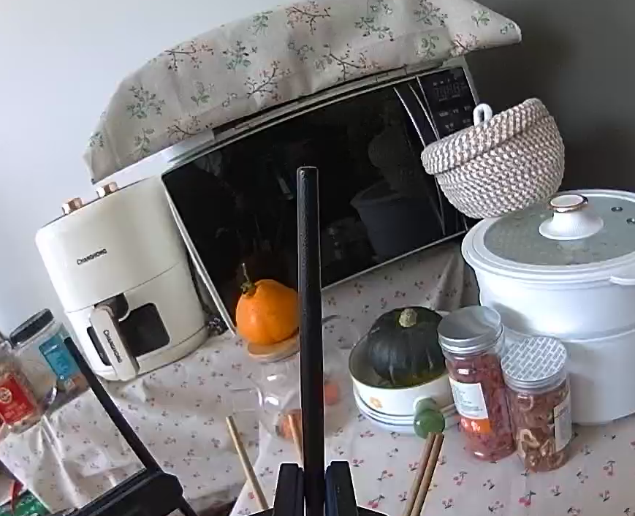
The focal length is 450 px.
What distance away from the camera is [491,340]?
0.352 m

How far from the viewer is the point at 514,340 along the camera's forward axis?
0.366 metres

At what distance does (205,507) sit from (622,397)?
672mm

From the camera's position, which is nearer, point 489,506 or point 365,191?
point 489,506

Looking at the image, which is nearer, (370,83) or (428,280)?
(370,83)

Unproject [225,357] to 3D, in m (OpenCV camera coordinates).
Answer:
(-0.144, 0.152, 0.681)

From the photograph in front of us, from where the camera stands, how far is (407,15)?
0.539 metres

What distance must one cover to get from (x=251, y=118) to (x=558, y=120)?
50.0 cm

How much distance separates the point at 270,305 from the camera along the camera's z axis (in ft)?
1.637

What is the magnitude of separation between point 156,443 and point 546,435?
1.956 feet

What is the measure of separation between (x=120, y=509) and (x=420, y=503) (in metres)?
0.148

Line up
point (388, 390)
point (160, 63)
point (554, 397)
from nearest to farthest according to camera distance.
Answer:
point (554, 397)
point (388, 390)
point (160, 63)

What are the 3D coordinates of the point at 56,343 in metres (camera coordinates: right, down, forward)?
(-0.447, 0.125, 0.669)

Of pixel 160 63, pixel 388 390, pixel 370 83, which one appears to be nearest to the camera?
pixel 388 390

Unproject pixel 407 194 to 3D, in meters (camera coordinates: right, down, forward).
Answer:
(0.126, -0.093, 0.633)

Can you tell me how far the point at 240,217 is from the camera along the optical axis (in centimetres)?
59.6

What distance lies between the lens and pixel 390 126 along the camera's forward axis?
1.967ft

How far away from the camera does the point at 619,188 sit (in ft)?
1.907

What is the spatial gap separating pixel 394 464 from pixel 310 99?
0.461 metres

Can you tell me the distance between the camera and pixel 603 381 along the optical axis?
339mm

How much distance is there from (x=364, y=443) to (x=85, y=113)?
813mm

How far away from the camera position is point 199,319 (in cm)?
71.2

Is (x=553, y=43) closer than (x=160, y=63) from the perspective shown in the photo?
No
